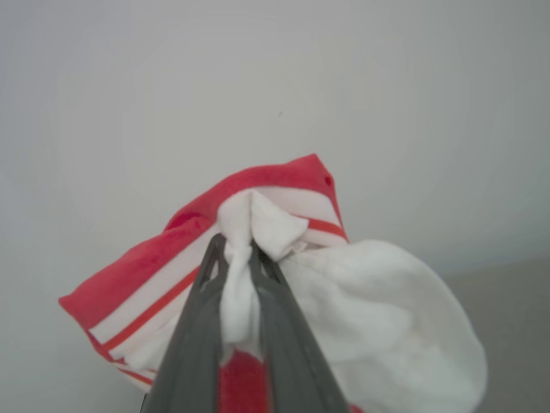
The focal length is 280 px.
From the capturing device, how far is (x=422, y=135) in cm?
49.3

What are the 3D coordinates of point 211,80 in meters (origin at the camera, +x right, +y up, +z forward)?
(-0.101, 0.202, 0.435)

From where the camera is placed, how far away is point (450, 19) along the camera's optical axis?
402mm

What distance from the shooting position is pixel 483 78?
446 millimetres

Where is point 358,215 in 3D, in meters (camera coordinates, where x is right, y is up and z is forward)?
(0.164, -0.017, 0.579)

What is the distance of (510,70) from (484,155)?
139 mm

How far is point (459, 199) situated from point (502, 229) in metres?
0.130

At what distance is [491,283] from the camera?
1.609 ft

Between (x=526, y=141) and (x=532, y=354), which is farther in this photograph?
(x=526, y=141)

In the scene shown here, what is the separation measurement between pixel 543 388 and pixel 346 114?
1.441 ft

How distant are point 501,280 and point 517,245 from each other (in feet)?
0.613

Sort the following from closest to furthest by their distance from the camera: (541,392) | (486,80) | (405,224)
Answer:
(541,392) → (486,80) → (405,224)

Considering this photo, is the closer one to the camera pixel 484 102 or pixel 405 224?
pixel 484 102

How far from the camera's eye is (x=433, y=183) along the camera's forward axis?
0.542 meters

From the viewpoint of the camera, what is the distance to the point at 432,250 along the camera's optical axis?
62.6 cm

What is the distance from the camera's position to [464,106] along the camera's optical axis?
0.469 meters

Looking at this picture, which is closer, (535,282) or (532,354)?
(532,354)

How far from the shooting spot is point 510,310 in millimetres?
445

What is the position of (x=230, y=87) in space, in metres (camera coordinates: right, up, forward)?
(-0.071, 0.193, 0.442)

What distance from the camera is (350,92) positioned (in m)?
0.453

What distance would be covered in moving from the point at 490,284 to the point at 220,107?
53.0 cm

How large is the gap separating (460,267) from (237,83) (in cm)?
60.0

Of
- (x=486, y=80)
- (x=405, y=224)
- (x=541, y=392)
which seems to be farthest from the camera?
(x=405, y=224)
